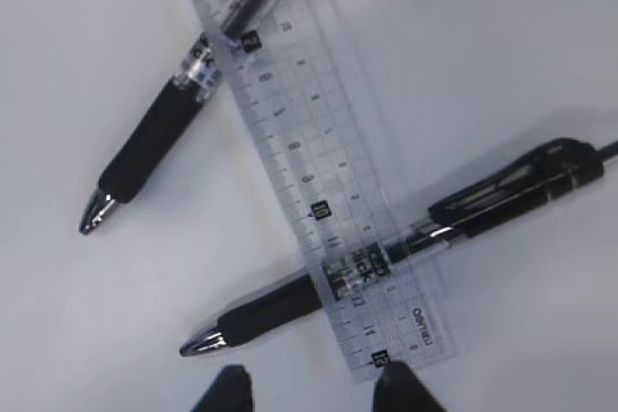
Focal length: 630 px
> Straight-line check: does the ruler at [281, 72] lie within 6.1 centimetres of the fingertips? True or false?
False.
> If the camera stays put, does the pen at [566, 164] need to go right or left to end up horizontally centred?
Left.
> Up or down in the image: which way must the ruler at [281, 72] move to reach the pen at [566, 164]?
Down.
